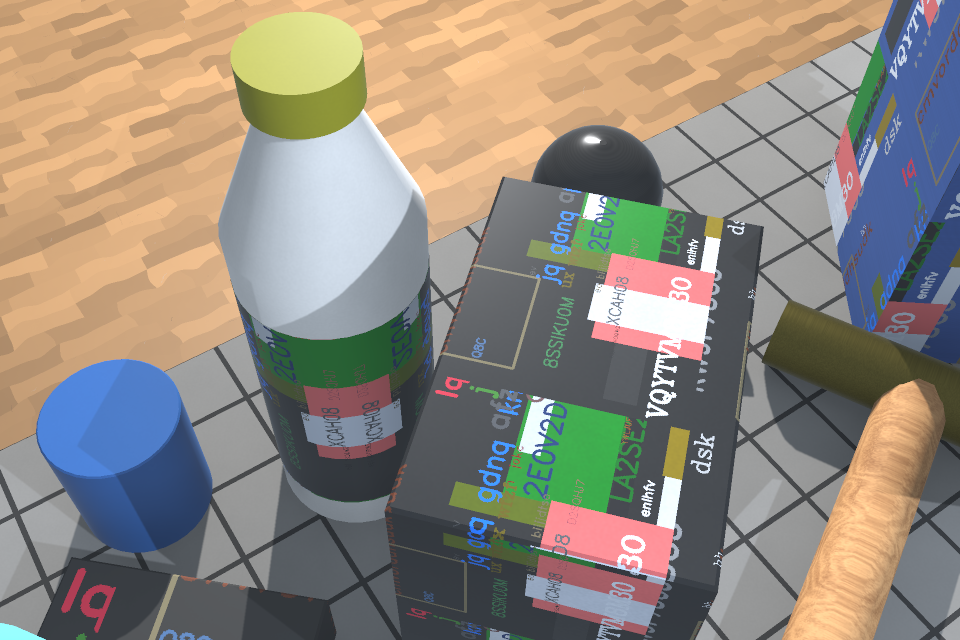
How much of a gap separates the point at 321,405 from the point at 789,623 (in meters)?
0.16

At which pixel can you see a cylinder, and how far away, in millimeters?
(126, 454), 314 millimeters

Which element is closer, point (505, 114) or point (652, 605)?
point (652, 605)

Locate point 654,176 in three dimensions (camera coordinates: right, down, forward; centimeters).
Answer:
(6.9, -5.6, 40.5)

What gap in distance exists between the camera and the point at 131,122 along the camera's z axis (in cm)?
138.7

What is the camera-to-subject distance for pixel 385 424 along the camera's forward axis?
12.40 inches

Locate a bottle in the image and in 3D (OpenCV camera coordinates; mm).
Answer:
(327, 265), at (-38, -14, 256)

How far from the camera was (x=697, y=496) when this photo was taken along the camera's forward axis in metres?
0.19

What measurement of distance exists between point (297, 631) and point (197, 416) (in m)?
0.11

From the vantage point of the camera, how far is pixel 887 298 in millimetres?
376

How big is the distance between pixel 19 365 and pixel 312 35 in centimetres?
102.6

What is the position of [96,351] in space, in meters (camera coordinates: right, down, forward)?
(-0.430, 0.035, 1.154)

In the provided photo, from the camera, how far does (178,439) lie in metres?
0.32

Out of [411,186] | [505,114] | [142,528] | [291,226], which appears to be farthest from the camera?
[505,114]

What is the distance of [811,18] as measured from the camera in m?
1.54

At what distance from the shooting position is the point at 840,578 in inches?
12.67

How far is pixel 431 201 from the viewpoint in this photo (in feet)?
4.27

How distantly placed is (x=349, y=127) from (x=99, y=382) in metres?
0.14
